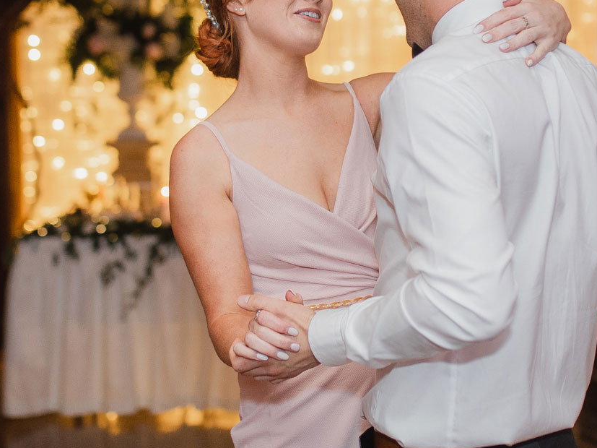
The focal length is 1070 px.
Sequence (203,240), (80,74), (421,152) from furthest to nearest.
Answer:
(80,74)
(203,240)
(421,152)

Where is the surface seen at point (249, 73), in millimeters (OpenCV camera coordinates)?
(-84, -260, 1833)

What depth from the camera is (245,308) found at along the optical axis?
155cm

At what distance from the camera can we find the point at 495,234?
116 cm

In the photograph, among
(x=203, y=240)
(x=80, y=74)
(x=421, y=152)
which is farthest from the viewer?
(x=80, y=74)

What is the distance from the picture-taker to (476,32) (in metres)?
1.28

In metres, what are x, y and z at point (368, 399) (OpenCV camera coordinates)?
(0.09, 0.23, 1.43)

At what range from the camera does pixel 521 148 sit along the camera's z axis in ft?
4.08

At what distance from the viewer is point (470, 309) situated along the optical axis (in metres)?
1.15

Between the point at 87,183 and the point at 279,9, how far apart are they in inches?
249

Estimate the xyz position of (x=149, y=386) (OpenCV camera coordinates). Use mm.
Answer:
(-638, 697, 4699)

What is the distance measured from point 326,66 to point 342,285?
6.41m

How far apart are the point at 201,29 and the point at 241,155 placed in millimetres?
309

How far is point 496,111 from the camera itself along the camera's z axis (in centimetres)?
121

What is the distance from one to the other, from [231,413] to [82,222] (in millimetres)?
1115

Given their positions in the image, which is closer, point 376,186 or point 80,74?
point 376,186

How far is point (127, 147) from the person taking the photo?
5.77 m

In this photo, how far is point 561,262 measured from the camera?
1316mm

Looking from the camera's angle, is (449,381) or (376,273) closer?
(449,381)

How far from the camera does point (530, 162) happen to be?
4.14ft

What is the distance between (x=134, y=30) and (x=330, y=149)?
569 centimetres

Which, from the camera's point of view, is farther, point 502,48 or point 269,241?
point 269,241

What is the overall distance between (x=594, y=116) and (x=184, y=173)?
2.21ft
